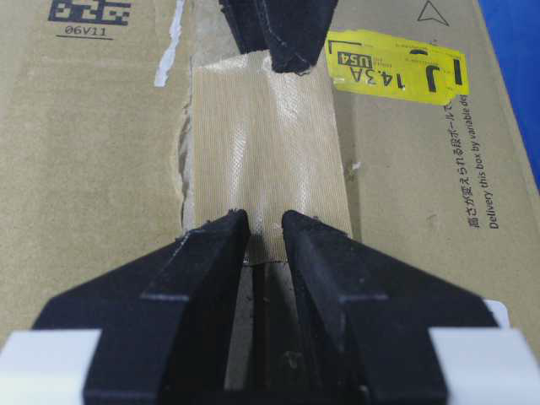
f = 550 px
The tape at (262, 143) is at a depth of 7.4 in.
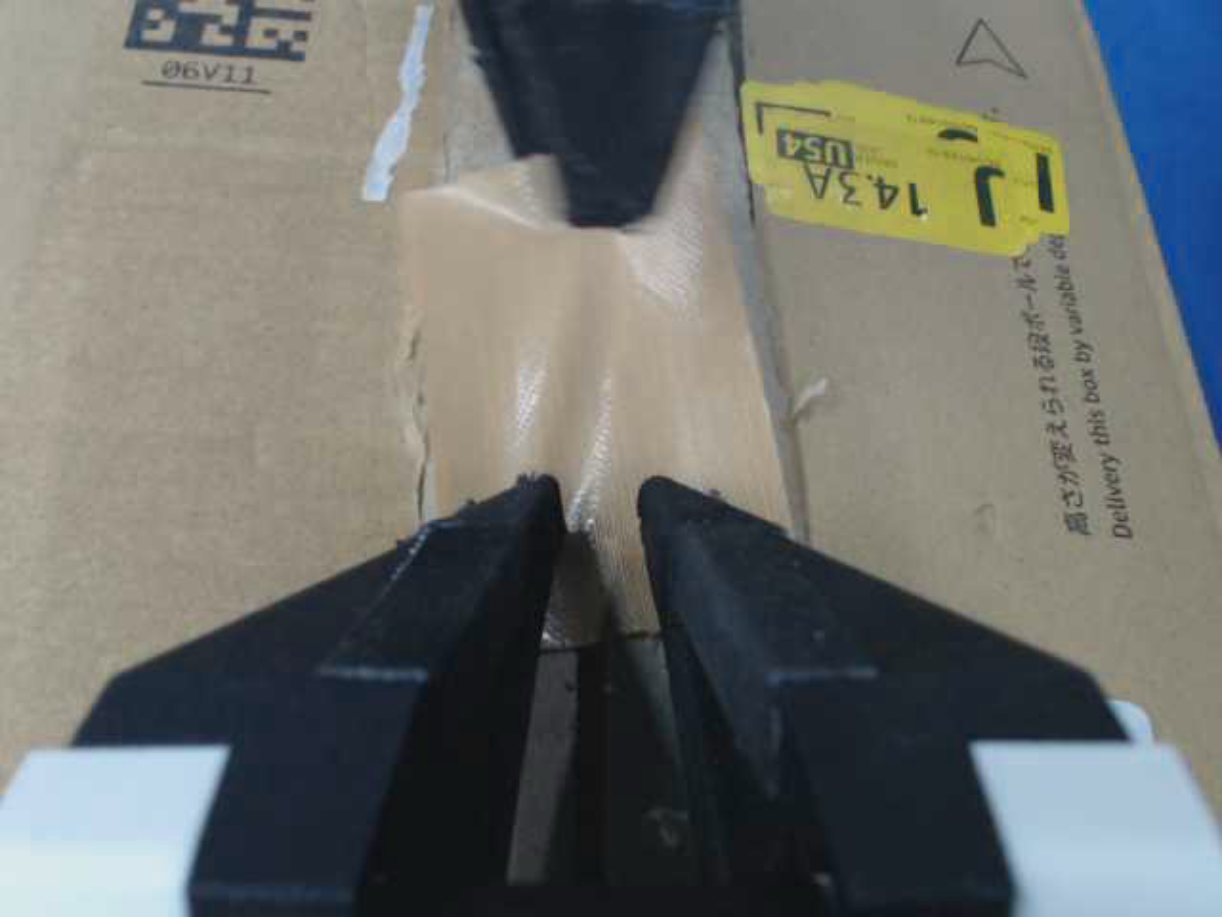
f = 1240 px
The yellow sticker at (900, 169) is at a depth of 8.6 in.
